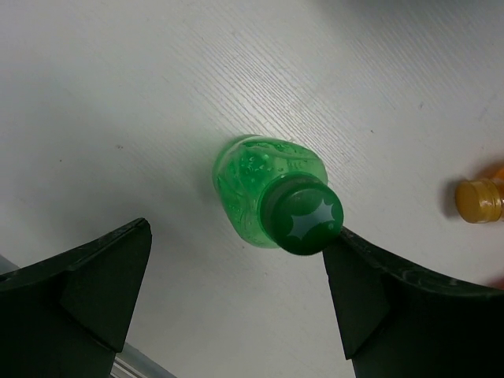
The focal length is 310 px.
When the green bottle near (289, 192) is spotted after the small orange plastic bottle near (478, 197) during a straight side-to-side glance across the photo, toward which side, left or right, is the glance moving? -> left
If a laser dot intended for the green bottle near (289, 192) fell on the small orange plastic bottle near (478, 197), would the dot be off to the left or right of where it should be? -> right
